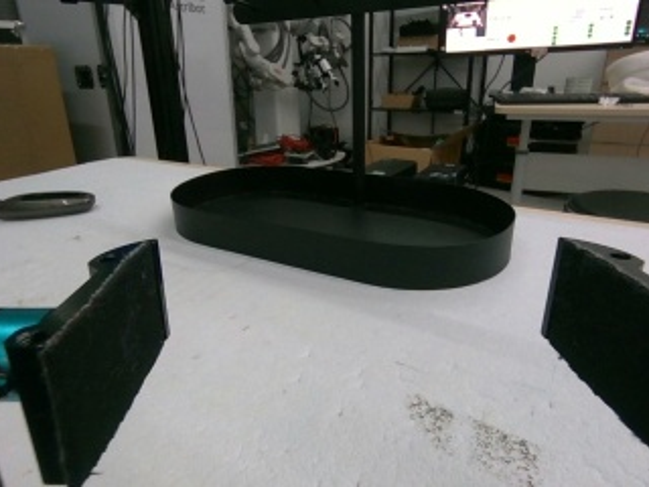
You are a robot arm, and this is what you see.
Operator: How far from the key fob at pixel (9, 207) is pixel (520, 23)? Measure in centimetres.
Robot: around 164.4cm
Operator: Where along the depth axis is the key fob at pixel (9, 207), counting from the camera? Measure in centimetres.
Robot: around 41.9cm
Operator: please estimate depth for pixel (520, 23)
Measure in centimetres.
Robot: around 152.6cm
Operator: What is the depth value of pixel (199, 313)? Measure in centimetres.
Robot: around 25.8cm
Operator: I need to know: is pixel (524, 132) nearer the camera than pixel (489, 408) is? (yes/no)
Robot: no
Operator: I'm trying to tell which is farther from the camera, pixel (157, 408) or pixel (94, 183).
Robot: pixel (94, 183)
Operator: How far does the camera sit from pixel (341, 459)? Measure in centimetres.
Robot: around 16.1cm
